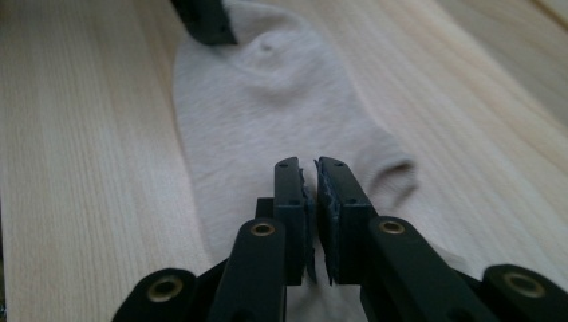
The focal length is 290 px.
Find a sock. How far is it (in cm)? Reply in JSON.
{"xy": [268, 109], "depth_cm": 13.3}
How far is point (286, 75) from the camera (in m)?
0.13
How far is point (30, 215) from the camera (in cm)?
12.7
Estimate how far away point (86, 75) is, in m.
0.15
